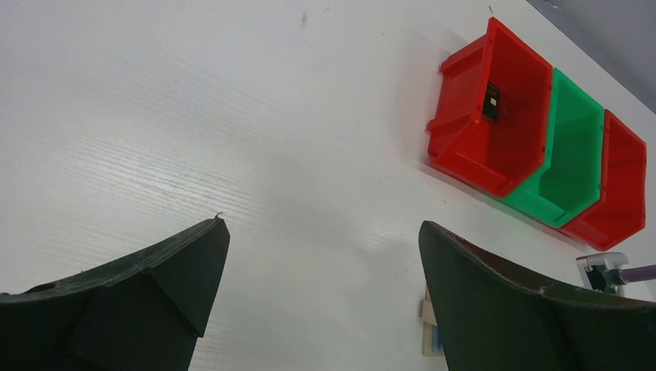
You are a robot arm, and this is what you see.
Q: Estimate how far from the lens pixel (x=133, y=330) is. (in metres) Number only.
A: 0.082
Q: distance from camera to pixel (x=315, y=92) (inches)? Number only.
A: 14.0
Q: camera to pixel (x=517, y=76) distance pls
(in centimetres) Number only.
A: 45.0
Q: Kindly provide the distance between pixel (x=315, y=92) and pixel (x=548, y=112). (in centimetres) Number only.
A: 29.4
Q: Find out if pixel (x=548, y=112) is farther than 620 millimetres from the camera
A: No.
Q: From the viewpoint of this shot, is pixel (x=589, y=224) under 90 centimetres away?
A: Yes.
